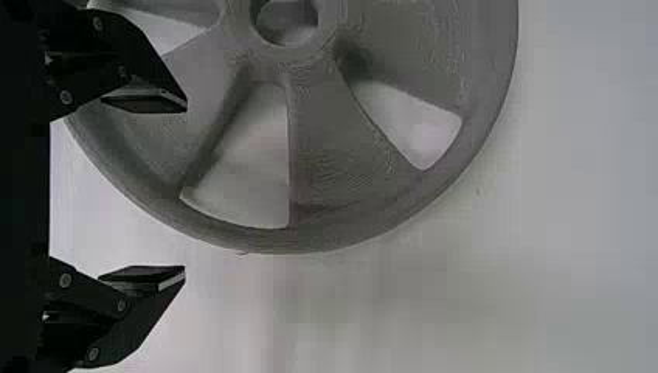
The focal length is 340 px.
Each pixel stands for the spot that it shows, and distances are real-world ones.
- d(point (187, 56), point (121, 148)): 7.0 cm
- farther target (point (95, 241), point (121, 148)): Point (95, 241)
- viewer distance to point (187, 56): 21.2 cm
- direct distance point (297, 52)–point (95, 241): 19.7 cm
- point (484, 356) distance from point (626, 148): 19.3 cm
